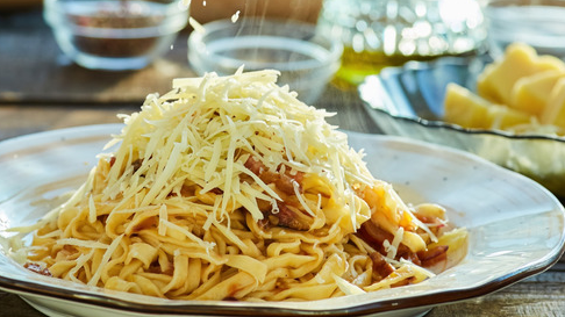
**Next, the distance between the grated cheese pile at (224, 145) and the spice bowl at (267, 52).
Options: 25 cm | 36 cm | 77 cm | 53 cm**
25 cm

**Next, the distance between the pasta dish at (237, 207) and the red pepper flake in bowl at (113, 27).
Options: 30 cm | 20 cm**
30 cm

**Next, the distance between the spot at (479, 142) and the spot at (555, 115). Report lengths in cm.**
5 cm

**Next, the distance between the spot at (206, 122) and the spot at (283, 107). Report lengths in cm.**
3 cm

